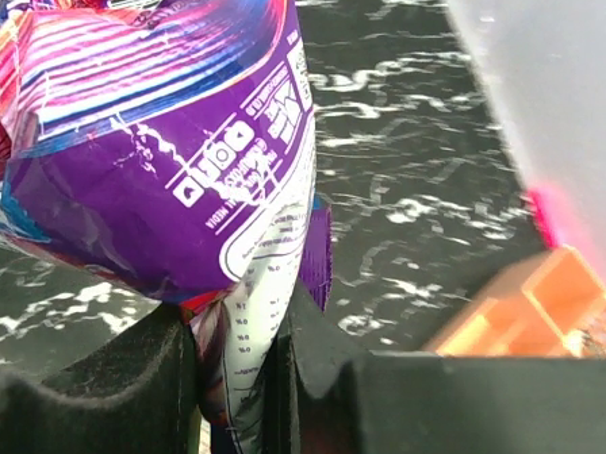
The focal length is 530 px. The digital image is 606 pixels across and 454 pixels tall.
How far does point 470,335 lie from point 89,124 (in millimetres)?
529

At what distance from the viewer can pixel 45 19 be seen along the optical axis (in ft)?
0.267

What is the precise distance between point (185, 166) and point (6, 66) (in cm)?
3.1

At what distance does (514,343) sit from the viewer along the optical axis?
555 millimetres

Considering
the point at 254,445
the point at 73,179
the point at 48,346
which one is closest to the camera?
the point at 73,179

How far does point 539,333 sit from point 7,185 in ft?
1.759

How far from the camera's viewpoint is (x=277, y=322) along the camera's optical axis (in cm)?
9.9

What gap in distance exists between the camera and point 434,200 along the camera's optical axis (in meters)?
0.626

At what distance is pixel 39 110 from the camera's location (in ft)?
0.244

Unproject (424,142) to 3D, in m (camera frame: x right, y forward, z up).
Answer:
(0.145, 0.647, 0.102)

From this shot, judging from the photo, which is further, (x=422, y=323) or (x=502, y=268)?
(x=502, y=268)

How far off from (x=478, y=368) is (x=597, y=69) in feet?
2.191

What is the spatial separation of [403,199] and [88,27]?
549 mm

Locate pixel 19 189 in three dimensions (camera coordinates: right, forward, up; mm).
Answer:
(-44, 79, 6)

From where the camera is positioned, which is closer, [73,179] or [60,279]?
[73,179]

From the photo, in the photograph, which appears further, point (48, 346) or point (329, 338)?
point (48, 346)

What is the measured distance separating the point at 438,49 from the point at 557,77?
151 mm

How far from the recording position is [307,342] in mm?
90

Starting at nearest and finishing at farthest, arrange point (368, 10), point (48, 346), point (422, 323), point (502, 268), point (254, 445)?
point (254, 445)
point (48, 346)
point (422, 323)
point (502, 268)
point (368, 10)

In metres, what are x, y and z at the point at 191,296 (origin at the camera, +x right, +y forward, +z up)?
(-0.019, 0.090, -0.012)

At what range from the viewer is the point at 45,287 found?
451 mm

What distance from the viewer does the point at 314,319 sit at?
0.103 m

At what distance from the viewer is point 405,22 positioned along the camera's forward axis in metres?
0.701
